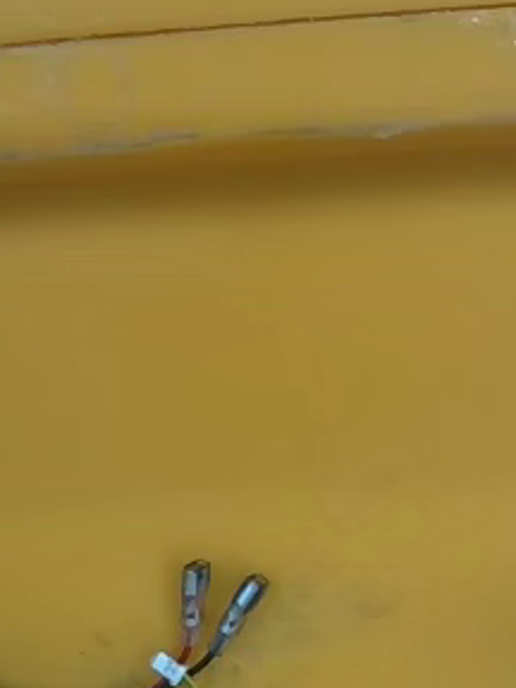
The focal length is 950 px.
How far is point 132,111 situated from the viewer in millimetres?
148

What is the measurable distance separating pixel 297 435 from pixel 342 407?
13 mm

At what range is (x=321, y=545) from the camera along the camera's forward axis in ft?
0.75

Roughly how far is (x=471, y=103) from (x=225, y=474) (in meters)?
0.11

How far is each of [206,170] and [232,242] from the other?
0.054 ft

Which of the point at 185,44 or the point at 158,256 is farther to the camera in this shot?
the point at 158,256

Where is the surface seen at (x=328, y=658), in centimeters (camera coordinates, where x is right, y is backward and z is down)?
(1.8, -23.4, 8.0)

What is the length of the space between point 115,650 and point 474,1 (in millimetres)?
170

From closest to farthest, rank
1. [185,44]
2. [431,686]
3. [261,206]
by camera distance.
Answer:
[185,44] → [261,206] → [431,686]

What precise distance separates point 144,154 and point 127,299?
0.07m

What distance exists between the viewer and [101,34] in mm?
146

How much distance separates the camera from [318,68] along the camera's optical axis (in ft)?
0.48

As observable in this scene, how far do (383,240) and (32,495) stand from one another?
0.337 ft

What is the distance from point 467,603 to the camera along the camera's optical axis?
23.1 centimetres

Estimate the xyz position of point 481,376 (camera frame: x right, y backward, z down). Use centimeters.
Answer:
(5.1, -22.1, 0.8)

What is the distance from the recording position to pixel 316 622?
0.761ft

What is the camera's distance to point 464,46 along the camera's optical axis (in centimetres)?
14.6

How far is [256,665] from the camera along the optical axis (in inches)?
9.23

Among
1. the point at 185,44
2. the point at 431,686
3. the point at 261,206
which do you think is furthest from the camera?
the point at 431,686

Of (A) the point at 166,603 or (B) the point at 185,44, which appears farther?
(A) the point at 166,603

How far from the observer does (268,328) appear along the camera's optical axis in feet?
0.72

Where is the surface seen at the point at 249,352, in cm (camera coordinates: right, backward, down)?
(-0.2, -22.0, 0.2)
